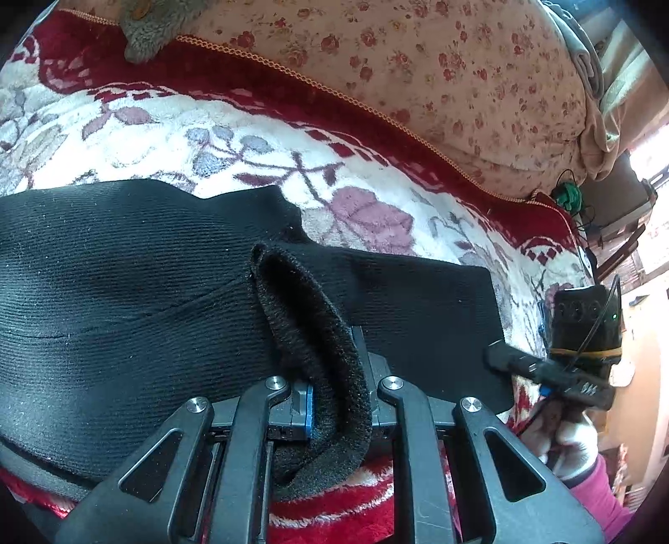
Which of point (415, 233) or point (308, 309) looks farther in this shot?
point (415, 233)

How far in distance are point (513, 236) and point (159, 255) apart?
0.65 metres

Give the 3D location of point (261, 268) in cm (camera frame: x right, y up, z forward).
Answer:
(-2.7, 0.2, 9.8)

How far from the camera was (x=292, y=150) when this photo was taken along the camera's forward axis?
0.698 ft

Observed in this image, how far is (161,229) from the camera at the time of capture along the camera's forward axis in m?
0.09

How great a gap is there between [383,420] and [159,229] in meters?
0.11

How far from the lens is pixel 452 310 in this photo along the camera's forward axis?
14.2 cm

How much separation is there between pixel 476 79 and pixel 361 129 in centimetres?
28.1

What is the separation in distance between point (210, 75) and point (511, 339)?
1.637 ft

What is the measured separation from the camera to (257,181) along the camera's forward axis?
17.1cm

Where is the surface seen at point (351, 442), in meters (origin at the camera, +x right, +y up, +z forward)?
(0.006, -0.053, 0.068)

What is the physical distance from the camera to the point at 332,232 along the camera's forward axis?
0.18 metres

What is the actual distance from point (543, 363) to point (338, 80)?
39.7cm

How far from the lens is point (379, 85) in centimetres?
30.0

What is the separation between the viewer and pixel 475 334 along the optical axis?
147 mm

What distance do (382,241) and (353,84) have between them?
0.26 m

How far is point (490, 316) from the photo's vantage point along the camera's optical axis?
160 millimetres

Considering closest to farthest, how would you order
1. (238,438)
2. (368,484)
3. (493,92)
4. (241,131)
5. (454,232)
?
(238,438), (368,484), (241,131), (454,232), (493,92)

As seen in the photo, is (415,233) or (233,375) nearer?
(233,375)

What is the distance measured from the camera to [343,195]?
0.21m

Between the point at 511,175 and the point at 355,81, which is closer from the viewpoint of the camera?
the point at 355,81

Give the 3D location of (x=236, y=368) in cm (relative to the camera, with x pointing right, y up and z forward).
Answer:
(-3.7, -3.7, 9.1)

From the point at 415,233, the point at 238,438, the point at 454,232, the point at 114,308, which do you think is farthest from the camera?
the point at 454,232
